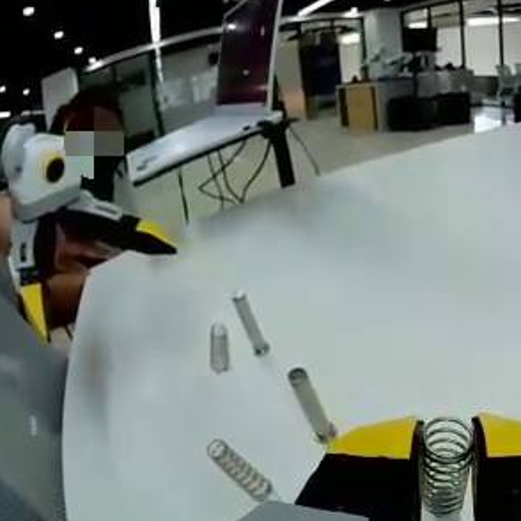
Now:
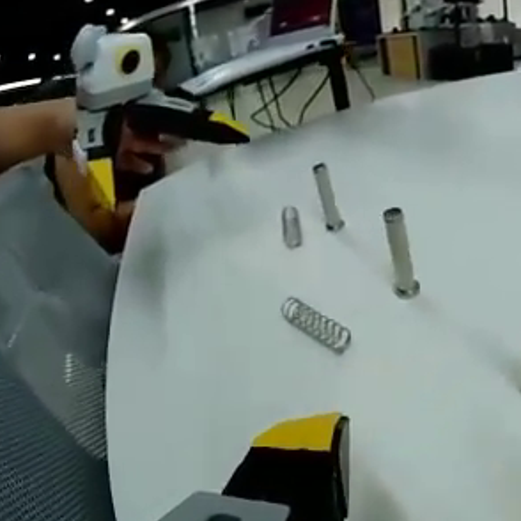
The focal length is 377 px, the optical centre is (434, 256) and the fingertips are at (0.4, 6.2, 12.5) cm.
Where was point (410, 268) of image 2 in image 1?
[323, 419]
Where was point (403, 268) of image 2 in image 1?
[316, 420]
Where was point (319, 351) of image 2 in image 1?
[243, 494]
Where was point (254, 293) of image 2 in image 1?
[185, 422]
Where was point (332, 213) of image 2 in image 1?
[257, 338]
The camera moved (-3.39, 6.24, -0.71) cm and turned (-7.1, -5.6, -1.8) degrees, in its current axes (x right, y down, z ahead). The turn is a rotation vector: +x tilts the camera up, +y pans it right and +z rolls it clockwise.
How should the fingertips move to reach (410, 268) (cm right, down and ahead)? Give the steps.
In image 1: (323, 419)
Lens distortion: too large to triangulate
Depth ≈ 23.0 cm
Right of the camera = (x - centre x) · depth / focal length = (410 - 434) · 23.0 / 377 = -1.5 cm
Down from the camera = (y - centre y) · depth / focal length = (268 - 256) · 23.0 / 377 = 0.7 cm
Offset = (right, down, depth) - fingertips = (-1.5, 0.7, 23.0) - (0.4, 6.2, 12.5) = (-1.9, -5.5, 10.5) cm
Between the fingers? no
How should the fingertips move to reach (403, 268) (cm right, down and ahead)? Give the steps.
In image 1: (316, 420)
Lens distortion: too large to triangulate
Depth ≈ 22.8 cm
Right of the camera = (x - centre x) · depth / focal length = (403 - 434) · 22.8 / 377 = -1.9 cm
Down from the camera = (y - centre y) · depth / focal length = (268 - 256) · 22.8 / 377 = 0.7 cm
Offset = (right, down, depth) - fingertips = (-1.9, 0.7, 22.8) - (0.4, 6.2, 12.5) = (-2.3, -5.5, 10.3) cm
Between the fingers? no
